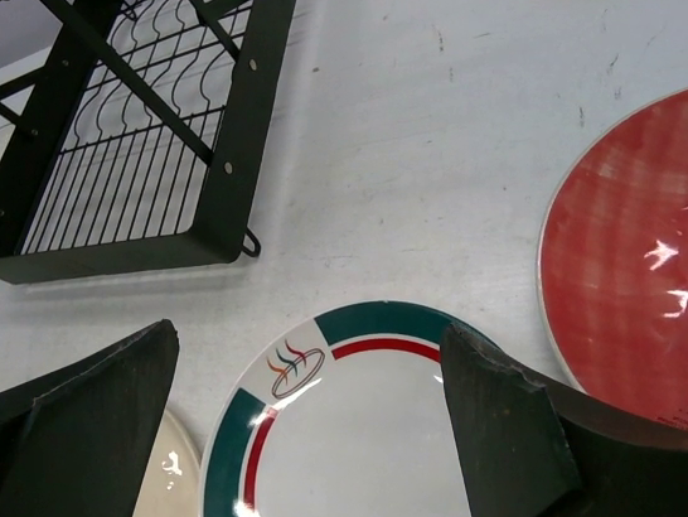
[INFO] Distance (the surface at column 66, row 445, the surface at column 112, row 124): 0.52 metres
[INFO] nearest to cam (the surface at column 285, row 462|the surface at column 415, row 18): the surface at column 285, row 462
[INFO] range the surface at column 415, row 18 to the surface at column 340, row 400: 0.32 metres
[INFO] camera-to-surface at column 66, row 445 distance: 0.08 metres
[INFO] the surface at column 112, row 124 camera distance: 0.53 metres
